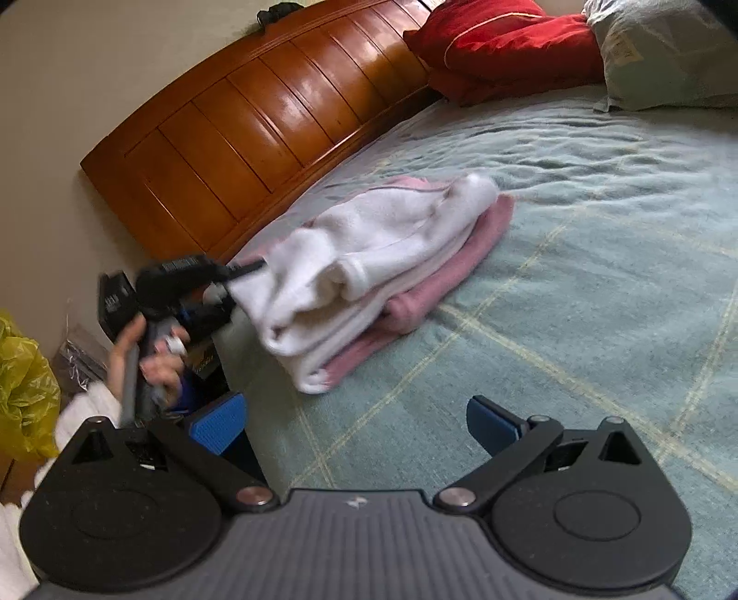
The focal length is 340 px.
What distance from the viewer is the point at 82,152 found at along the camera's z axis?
704 millimetres

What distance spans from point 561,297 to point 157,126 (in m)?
1.040

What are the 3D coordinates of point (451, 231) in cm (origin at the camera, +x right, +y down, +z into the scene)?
(7.4, -6.7, 25.9)

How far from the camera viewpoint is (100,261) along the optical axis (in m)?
0.845

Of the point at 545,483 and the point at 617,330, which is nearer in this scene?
the point at 545,483

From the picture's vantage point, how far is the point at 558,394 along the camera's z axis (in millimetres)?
158

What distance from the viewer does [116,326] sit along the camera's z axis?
28.3 cm

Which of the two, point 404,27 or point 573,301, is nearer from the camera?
point 573,301

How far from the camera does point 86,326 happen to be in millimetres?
862

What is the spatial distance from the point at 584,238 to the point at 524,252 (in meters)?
0.054

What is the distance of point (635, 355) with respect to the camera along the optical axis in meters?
0.141

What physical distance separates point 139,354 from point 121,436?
266 millimetres

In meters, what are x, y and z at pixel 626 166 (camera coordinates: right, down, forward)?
(0.277, -0.155, 0.247)

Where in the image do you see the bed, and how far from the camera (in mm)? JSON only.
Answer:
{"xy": [576, 286], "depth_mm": 199}

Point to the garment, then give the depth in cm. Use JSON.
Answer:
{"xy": [382, 267], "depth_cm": 24.4}

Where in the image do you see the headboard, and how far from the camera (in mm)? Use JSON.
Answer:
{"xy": [258, 129], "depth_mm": 859}

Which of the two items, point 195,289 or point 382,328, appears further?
point 195,289

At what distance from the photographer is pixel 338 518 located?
5.1 cm

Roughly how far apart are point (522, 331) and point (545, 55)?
0.670 metres

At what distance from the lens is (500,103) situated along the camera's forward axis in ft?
2.027
